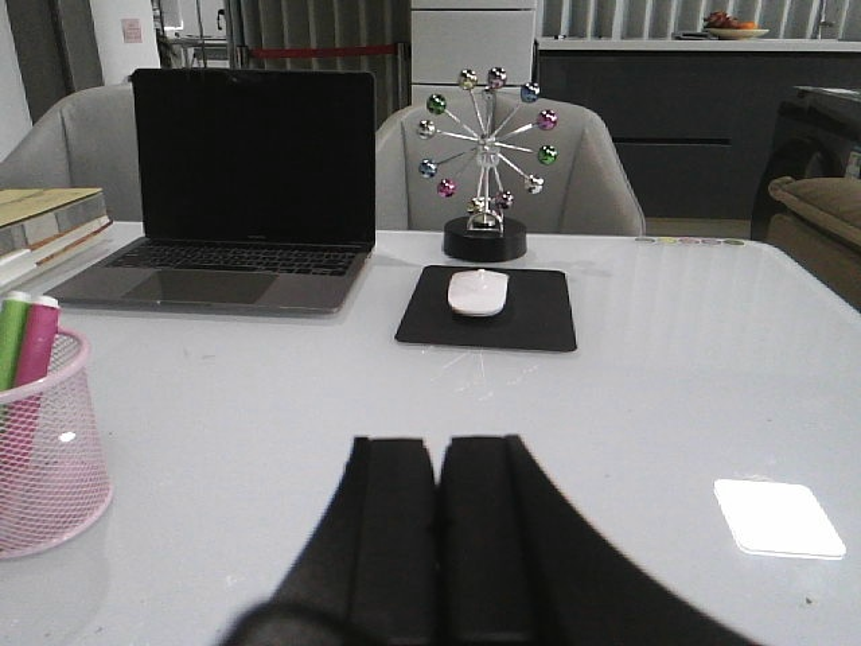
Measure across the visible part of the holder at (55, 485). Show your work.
True size ~ 11.5 cm
Edges: (55, 338), (55, 544)
Apparent size = 544 - 338 = 206 px
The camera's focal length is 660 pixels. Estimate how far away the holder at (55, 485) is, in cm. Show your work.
Distance = focal length * true size / apparent size = 660 * 11.5 / 206 = 36.8 cm
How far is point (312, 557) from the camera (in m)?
0.085
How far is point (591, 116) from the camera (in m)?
1.006
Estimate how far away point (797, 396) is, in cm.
50.8
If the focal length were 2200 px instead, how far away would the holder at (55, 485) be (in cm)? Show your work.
Distance = focal length * true size / apparent size = 2200 * 11.5 / 206 = 122.8 cm
